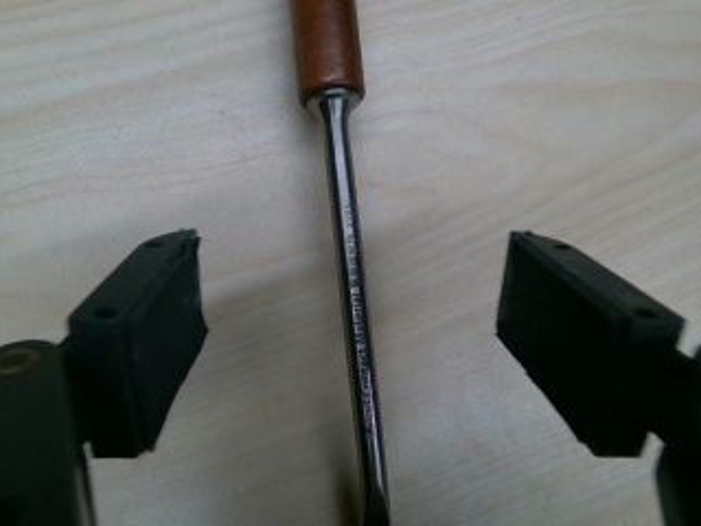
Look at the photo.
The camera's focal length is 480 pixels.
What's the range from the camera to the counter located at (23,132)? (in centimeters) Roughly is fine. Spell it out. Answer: Twelve centimetres
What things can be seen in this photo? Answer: A screwdriver-like tool, black gripper fingers, a wood-grain surface
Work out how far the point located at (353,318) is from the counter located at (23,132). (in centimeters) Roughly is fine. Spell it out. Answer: Ten centimetres
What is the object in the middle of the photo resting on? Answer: The long tool is resting on a pale wood-grain surface.
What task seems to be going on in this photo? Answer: A gripper seems to be lined up to grasp a hand tool.
